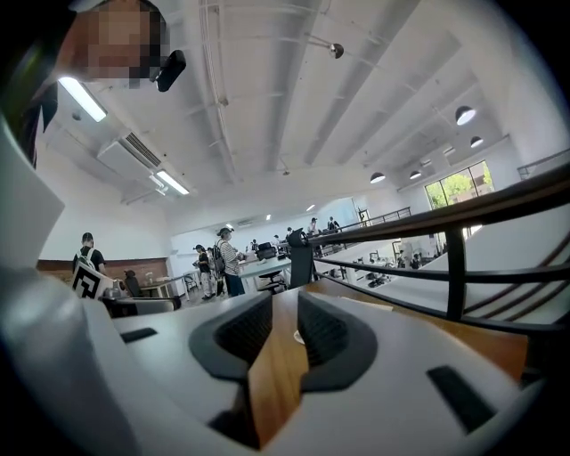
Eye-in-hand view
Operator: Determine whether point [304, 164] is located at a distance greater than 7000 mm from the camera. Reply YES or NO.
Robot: NO
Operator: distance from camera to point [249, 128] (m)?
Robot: 2.463 m
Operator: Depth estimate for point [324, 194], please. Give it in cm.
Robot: 461.9 cm
